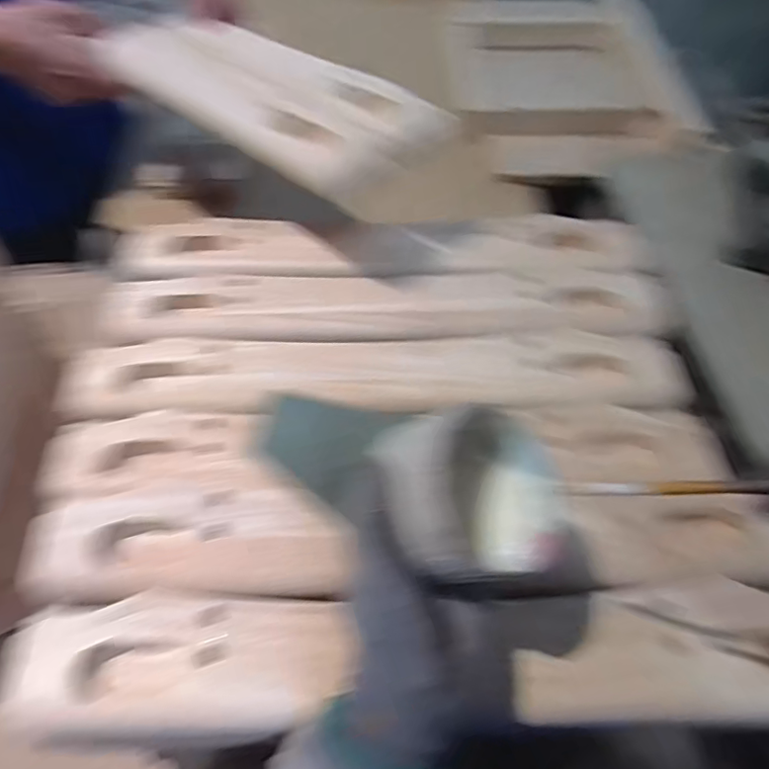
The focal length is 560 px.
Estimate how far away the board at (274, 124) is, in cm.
51.1
